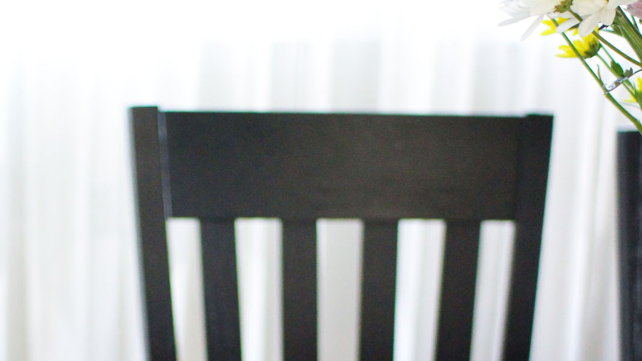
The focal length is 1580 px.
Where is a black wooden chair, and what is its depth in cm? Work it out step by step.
Location: (337, 186)
Edge pixels: (139, 240), (539, 229)
Span in pixels = √((539 − 139)² + (240 − 229)²) = 400 px
Real span ≈ 42.2 cm
Distance from the camera = focal length × real span / span in pixels = 1580 × 42.2 / 400 = 166.7 cm
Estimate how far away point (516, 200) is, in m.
1.701
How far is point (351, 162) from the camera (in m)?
1.668
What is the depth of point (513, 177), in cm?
170.0
